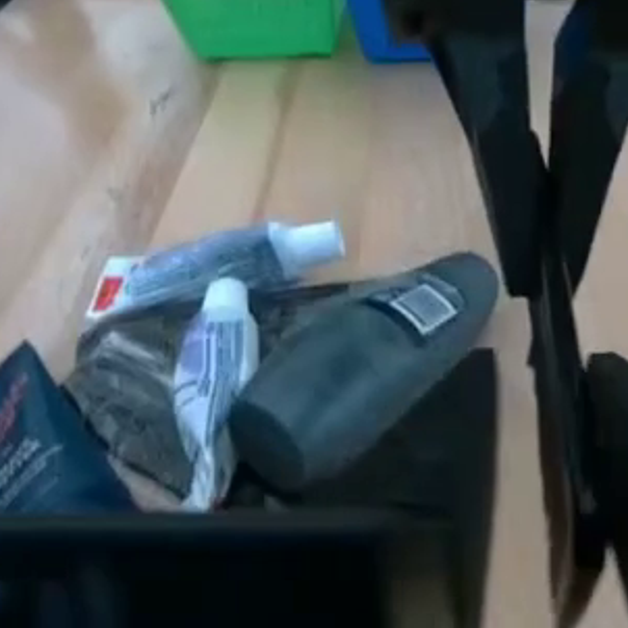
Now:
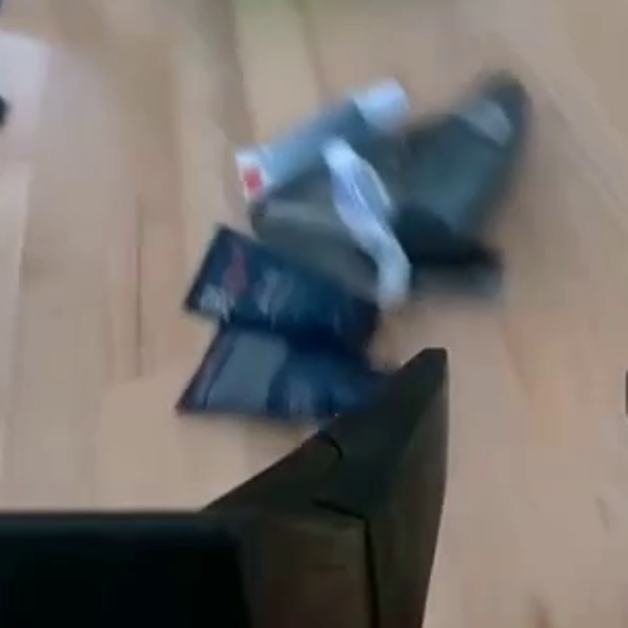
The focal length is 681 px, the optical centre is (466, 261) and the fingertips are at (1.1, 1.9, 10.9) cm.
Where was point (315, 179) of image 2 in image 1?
[175, 321]
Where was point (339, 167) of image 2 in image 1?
[213, 314]
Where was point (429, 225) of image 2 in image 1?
[277, 438]
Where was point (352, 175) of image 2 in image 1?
[221, 332]
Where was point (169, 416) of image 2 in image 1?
out of view
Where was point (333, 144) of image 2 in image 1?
[225, 280]
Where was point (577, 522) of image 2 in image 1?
out of view
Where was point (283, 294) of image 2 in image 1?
[24, 481]
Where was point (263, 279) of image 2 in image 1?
[17, 446]
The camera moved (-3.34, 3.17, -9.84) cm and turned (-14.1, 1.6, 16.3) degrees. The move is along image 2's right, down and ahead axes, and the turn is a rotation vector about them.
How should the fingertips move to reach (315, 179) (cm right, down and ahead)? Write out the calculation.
Same point in image 1: (175, 321)
Lens distortion: small
Without the rotation = (175, 321) rotated by (14.1, -1.6, -16.3) degrees = (159, 238)
Shift in x = 159 − 315 = -156 px
Pixels from centre = 159 − 466 = -307 px
Depth = (focal length × move right − pixels from centre × move ahead) ÷ shift = (681 × (-3.34) − (-307) × (-9.84)) ÷ (-156) = (-2274.54 − 3020.88) ÷ (-156) = -5295.42 ÷ (-156) = 33.9 cm
Right of the camera = (x − centre x) × depth ÷ focal length = (315 − 466) × 33.9 ÷ 681 = -7.5 cm
Down from the camera = (y − centre y) × depth ÷ focal length = (179 − 261) × 33.9 ÷ 681 = -4.1 cm
From the fingertips = (right, down, depth) − fingertips = (-7.5, -4.1, 33.9) − (1.1, 1.9, 10.9) = (-8.6, -6.0, 23.0) cm
Between the fingers? no
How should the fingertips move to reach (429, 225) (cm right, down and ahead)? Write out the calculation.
Same point in image 1: (277, 438)
Lens distortion: small
Without the rotation = (277, 438) rotated by (14.1, -1.6, -16.3) degrees = (297, 316)
Shift in x = 297 − 429 = -132 px
Pixels from centre = 297 − 466 = -169 px
Depth = (focal length × move right − pixels from centre × move ahead) ÷ shift = (681 × (-3.34) − (-169) × (-9.84)) ÷ (-132) = (-2274.54 − 1662.96) ÷ (-132) = -3937.5 ÷ (-132) = 29.8 cm
Right of the camera = (x − centre x) × depth ÷ focal length = (429 − 466) × 29.8 ÷ 681 = -1.6 cm
Down from the camera = (y − centre y) × depth ÷ focal length = (225 − 261) × 29.8 ÷ 681 = -1.6 cm
From the fingertips = (right, down, depth) − fingertips = (-1.6, -1.6, 29.8) − (1.1, 1.9, 10.9) = (-2.7, -3.5, 18.9) cm
Between the fingers? no
